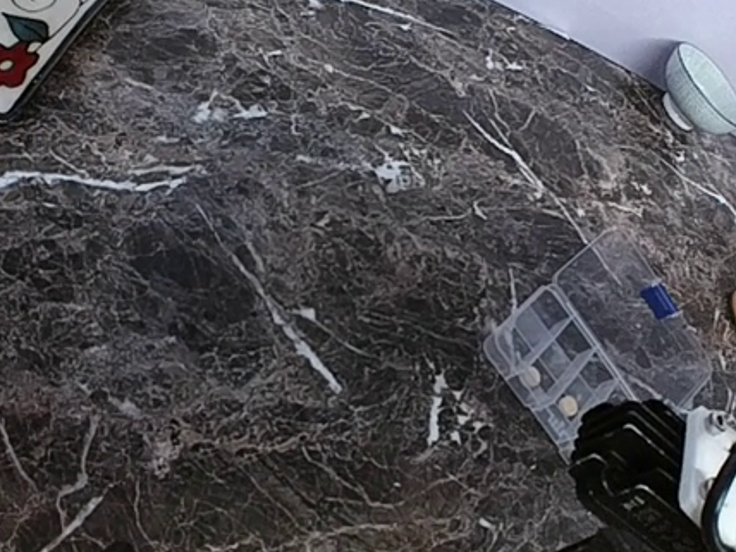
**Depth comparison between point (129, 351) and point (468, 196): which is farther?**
point (468, 196)

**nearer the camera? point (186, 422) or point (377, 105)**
point (186, 422)

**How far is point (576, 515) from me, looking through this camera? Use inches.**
12.1 inches

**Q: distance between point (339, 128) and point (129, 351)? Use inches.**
7.3 inches

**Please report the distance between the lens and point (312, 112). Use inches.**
13.7 inches

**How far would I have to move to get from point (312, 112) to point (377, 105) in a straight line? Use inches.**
1.9 inches

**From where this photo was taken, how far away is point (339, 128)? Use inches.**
13.8 inches

